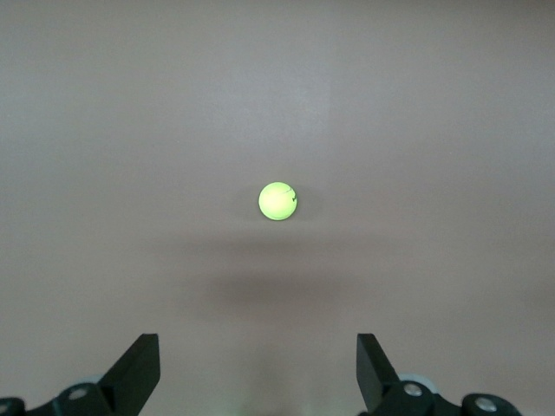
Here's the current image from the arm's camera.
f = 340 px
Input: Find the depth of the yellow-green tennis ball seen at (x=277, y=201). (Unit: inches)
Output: 21.5
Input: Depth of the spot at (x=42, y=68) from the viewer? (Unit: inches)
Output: 21.1
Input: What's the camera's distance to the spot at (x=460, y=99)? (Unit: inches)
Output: 21.4
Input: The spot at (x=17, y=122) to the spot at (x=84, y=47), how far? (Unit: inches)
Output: 6.7
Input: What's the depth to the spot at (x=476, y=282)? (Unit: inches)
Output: 23.9
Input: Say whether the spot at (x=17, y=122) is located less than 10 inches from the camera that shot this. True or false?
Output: False
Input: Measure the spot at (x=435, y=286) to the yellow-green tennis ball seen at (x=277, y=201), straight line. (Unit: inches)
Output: 13.0
